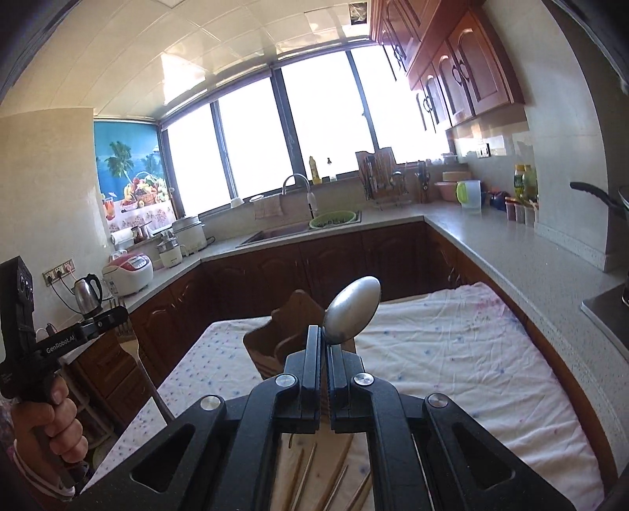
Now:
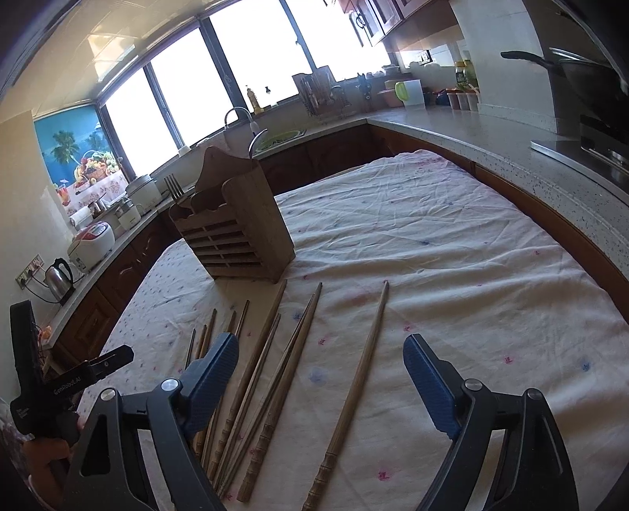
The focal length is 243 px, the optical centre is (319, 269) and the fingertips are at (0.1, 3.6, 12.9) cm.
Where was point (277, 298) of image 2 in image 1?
[345, 450]
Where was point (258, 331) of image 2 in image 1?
[327, 475]
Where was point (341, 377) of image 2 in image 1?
out of view
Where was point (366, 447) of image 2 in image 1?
out of view
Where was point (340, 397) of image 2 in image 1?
out of view
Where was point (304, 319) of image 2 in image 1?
[368, 477]
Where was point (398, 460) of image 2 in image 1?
out of view
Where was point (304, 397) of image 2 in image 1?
out of view
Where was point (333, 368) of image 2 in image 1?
out of view
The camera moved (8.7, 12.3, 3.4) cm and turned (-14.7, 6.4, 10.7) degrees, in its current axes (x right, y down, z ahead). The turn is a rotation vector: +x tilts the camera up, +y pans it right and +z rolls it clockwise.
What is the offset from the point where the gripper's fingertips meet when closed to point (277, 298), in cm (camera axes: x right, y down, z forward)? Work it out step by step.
Match in image 1: (345, 450)
Lens distortion: too large to triangulate
Estimated depth ≈ 27.0 cm
Right of the camera = (x - centre x) · depth / focal length = (277 - 319) · 27.0 / 243 = -4.7 cm
Down from the camera = (y - centre y) · depth / focal length = (298 - 269) · 27.0 / 243 = 3.2 cm
Offset = (right, down, depth) - fingertips = (-4.7, 3.2, 27.0) - (0.1, 3.6, 12.9) = (-4.8, -0.4, 14.1) cm
Between the fingers? no
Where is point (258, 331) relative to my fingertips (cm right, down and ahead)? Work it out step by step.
Match in image 1: (327, 475)
Lens distortion: too large to triangulate
Estimated depth ≈ 24.5 cm
Right of the camera ≈ -6.5 cm
Down from the camera ≈ 6.5 cm
Offset = (right, down, depth) - fingertips = (-6.5, 6.5, 24.5) - (0.1, 3.6, 12.9) = (-6.6, 2.9, 11.6) cm
Between the fingers? no
